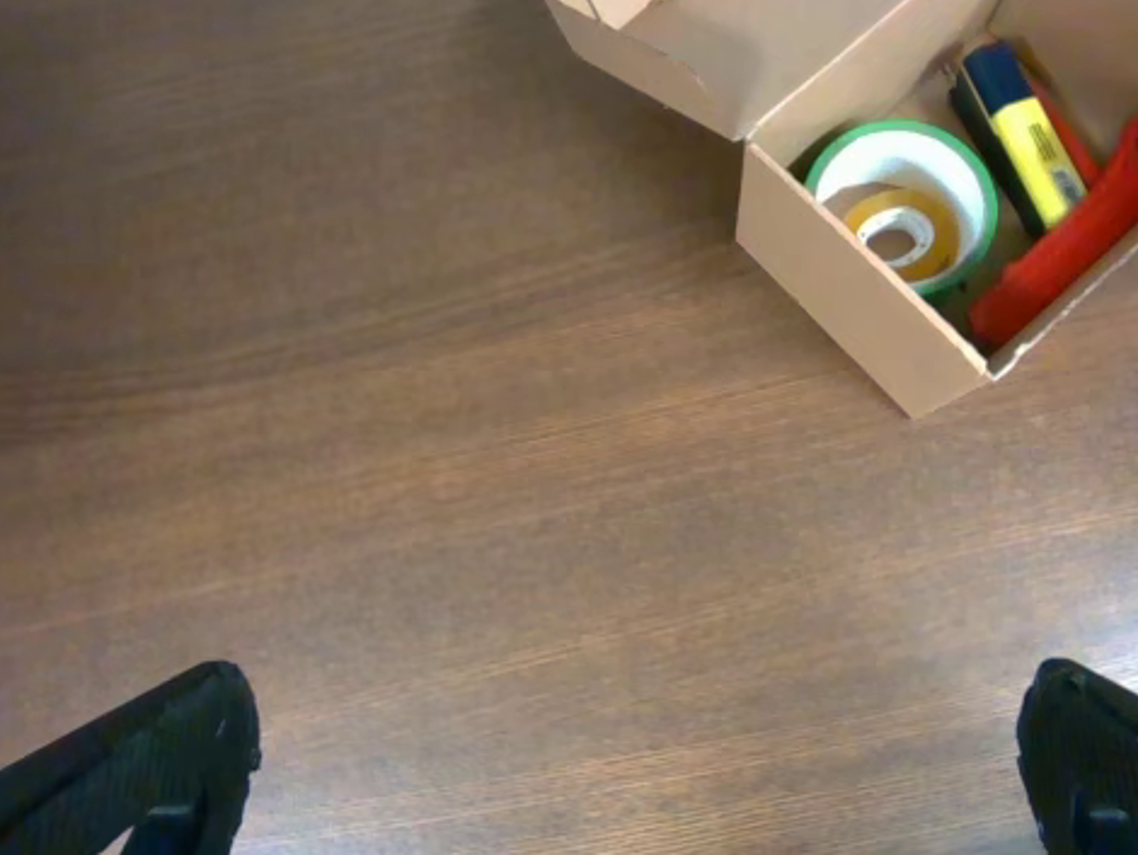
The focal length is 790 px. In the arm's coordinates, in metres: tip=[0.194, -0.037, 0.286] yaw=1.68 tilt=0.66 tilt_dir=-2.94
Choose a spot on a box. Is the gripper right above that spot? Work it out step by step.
Box: pixel (785, 59)
Going straight down, the gripper lands at: (683, 609)
Error right in the picture ≈ 0.044 m
Error up in the picture ≈ 0.230 m
Picture right, in the arm's axes = (cos(yaw), sin(yaw)) = (cos(1.68), sin(1.68)) = (-0.109, 0.994)
Picture up, in the arm's axes = (-sin(yaw), cos(yaw)) = (-0.994, -0.109)
Move = error right × picture right + error up × picture up = 0.044 × (-0.109, 0.994) + 0.230 × (-0.994, -0.109) = (-0.233, 0.019) m
Goal = tip + move = (0.194, -0.037) + (-0.233, 0.019) = (-0.039, -0.018) m
Distance to move = √((-0.233)² + 0.019²) = 0.234 m
Lined up (within 0.02 m)? 0.234 ≥ 0.02, so no
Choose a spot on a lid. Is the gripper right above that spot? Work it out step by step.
Lid: pixel (717, 44)
Going straight down, the gripper lands at: (683, 609)
Error right in the picture ≈ 0.016 m
Error up in the picture ≈ 0.243 m
Picture right, in the arm's axes = (cos(yaw), sin(yaw)) = (cos(1.68), sin(1.68)) = (-0.109, 0.994)
Picture up, in the arm's axes = (-sin(yaw), cos(yaw)) = (-0.994, -0.109)
Move = error right × picture right + error up × picture up = 0.016 × (-0.109, 0.994) + 0.243 × (-0.994, -0.109) = (-0.243, -0.011) m
Goal = tip + move = (0.194, -0.037) + (-0.243, -0.011) = (-0.049, -0.048) m
Distance to move = √((-0.243)² + (-0.011)²) = 0.243 m
Lined up (within 0.02 m)? 0.243 ≥ 0.02, so no
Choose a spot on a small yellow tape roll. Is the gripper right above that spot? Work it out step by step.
Small yellow tape roll: pixel (904, 211)
Going straight down, the gripper lands at: (683, 609)
Error right in the picture ≈ 0.113 m
Error up in the picture ≈ 0.201 m
Picture right, in the arm's axes = (cos(yaw), sin(yaw)) = (cos(1.68), sin(1.68)) = (-0.109, 0.994)
Picture up, in the arm's axes = (-sin(yaw), cos(yaw)) = (-0.994, -0.109)
Move = error right × picture right + error up × picture up = 0.113 × (-0.109, 0.994) + 0.201 × (-0.994, -0.109) = (-0.212, 0.090) m
Goal = tip + move = (0.194, -0.037) + (-0.212, 0.090) = (-0.018, 0.053) m
Distance to move = √((-0.212)² + 0.090²) = 0.230 m
Lined up (within 0.02 m)? 0.230 ≥ 0.02, so no
